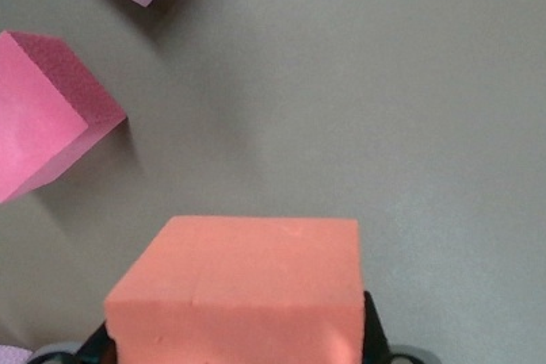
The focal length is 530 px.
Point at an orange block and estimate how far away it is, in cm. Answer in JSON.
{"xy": [237, 317], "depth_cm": 11.8}
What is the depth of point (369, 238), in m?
0.314
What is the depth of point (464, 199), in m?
0.311
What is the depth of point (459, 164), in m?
0.309
